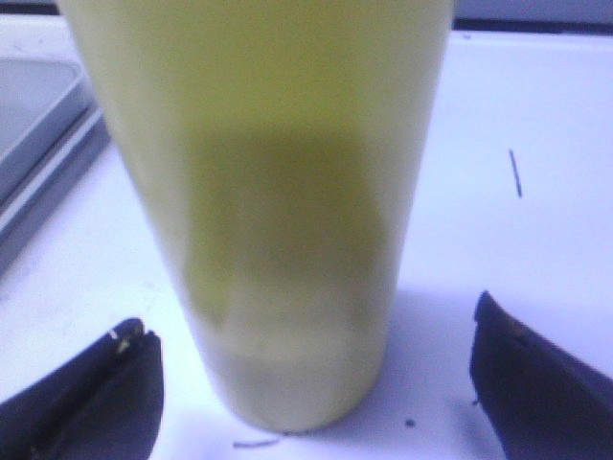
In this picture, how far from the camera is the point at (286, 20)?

About 6.2 cm.

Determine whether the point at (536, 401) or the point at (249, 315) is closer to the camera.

The point at (536, 401).

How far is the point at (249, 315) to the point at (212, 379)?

About 5.6 cm.

